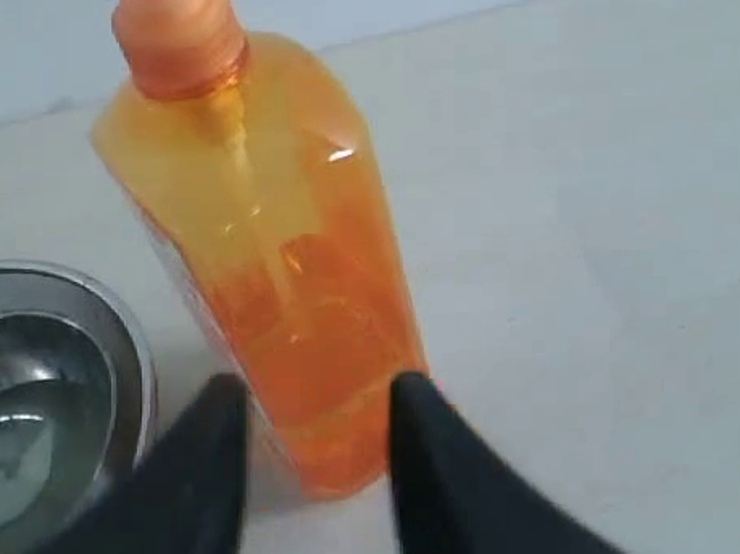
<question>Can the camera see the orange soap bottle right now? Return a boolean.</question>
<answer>true</answer>
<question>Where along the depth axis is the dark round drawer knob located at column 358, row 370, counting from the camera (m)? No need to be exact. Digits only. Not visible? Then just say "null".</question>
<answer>null</answer>
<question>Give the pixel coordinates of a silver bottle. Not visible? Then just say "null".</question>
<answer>null</answer>
